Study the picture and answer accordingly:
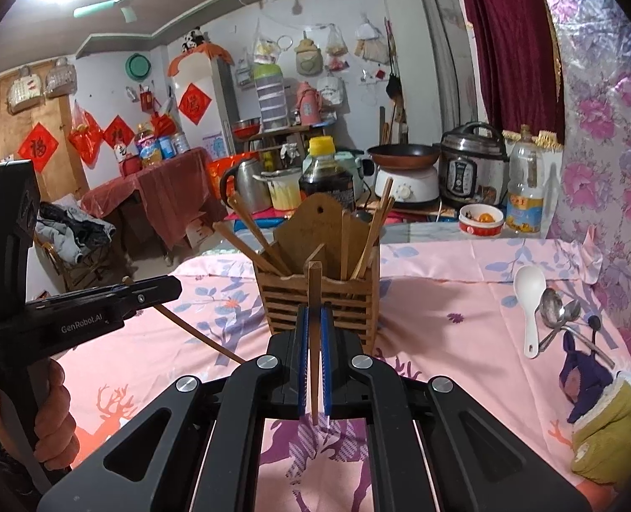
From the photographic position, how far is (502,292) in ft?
1.175

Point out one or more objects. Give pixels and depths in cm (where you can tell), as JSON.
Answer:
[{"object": "slatted wooden utensil holder", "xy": [319, 300]}, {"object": "chopstick", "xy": [197, 334]}, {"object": "small bowl", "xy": [480, 221]}, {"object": "white spoon", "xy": [529, 296], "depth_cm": 31.6}]

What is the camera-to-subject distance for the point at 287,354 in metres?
0.090

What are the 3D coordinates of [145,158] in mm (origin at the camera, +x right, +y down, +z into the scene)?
(-1189, -668, 1420)

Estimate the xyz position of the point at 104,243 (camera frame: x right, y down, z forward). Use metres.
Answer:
(-1.439, -0.071, 1.328)

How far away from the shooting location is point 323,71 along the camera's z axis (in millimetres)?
1892

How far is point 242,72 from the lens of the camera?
2011 millimetres

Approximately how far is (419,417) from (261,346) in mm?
321

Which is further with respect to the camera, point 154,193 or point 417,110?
point 417,110

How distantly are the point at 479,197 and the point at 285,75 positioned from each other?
83.91 inches

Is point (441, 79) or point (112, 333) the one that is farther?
point (441, 79)

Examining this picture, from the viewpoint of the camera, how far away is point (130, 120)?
1.953 m

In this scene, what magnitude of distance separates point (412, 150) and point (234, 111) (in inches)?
81.13

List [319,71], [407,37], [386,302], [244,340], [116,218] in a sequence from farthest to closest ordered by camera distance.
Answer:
[319,71] > [116,218] > [407,37] > [386,302] > [244,340]

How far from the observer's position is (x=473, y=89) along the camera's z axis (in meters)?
1.492

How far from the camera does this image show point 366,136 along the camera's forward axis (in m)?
2.165

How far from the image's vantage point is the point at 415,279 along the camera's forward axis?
0.441 m

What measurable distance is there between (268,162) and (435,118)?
4.916 feet
